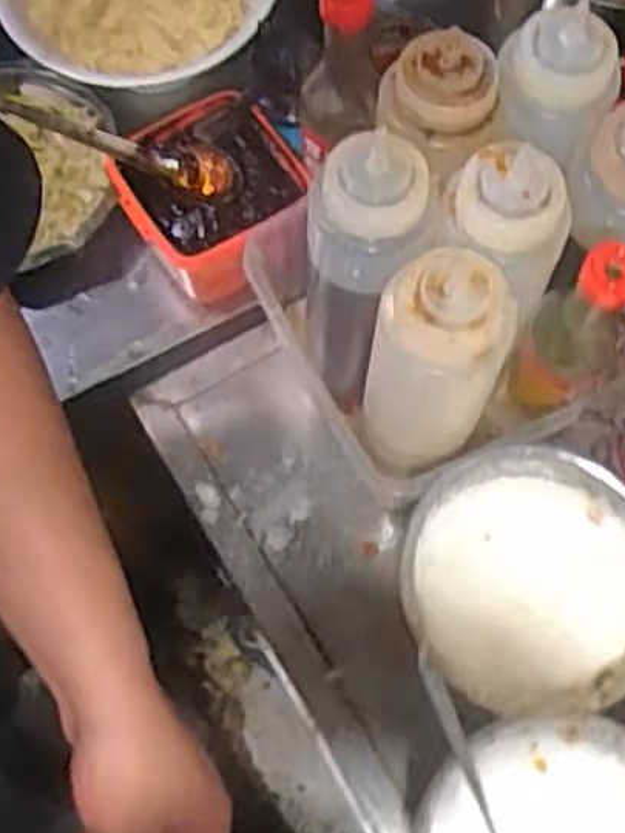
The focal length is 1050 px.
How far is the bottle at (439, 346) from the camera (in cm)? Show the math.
Edge pixels: (474, 250), (385, 465)
Real size: about 13.0 cm
Size in the image = sqrt((474 - 385)^2 + (465 - 250)^2) = 233 px
Depth = focal length * real size / size in the image = 1050 * 13.0 / 233 = 58.6 cm
